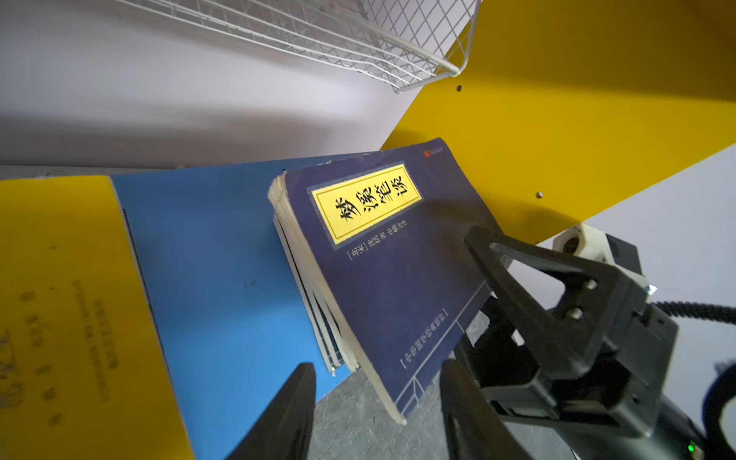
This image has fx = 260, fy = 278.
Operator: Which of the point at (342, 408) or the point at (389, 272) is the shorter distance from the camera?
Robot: the point at (389, 272)
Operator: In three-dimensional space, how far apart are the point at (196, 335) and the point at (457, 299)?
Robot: 18.0 centimetres
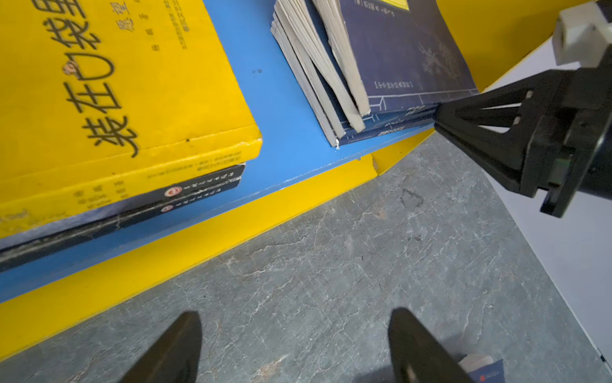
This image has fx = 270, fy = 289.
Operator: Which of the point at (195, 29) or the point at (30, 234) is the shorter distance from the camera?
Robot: the point at (30, 234)
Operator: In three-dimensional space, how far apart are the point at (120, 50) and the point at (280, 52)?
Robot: 16.1 centimetres
